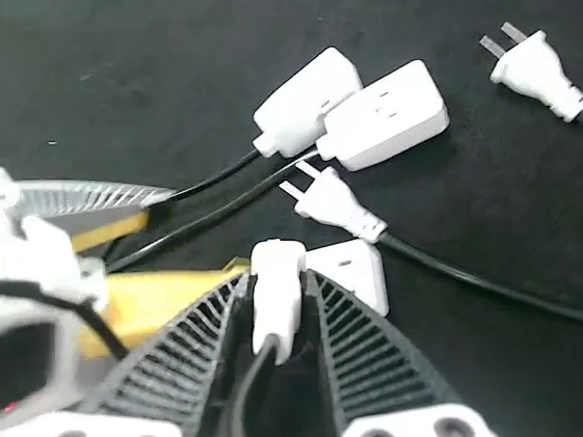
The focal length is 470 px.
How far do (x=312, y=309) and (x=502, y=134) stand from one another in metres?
0.127

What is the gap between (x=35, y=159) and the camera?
29.2 centimetres

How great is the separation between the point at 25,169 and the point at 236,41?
153mm

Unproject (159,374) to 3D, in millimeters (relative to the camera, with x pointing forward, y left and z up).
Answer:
(89, 24, -29)

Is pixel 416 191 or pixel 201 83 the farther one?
pixel 201 83

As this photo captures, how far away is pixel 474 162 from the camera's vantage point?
0.643 feet

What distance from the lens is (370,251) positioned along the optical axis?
0.192 meters

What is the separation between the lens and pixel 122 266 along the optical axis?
0.246 metres

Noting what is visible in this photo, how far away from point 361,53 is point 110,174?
152 millimetres

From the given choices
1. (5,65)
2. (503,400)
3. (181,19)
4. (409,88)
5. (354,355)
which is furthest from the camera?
(5,65)

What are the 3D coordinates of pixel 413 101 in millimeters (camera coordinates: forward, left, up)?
(197, -51, 50)

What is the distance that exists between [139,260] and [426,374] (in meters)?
0.186

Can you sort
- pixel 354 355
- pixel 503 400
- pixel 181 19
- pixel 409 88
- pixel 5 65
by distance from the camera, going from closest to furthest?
pixel 354 355 → pixel 503 400 → pixel 409 88 → pixel 181 19 → pixel 5 65

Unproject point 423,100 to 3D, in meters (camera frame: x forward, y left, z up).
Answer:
(0.196, -0.055, 0.050)

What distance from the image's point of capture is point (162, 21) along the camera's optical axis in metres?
0.286

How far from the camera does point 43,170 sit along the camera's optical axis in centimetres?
28.7

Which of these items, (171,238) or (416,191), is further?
(171,238)

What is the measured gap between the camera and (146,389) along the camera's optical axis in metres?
0.086

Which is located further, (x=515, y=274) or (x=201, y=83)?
(x=201, y=83)

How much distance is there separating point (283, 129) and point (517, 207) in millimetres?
107

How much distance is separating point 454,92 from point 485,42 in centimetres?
2.7

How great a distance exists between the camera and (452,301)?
0.607 ft

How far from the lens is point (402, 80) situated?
19.9cm
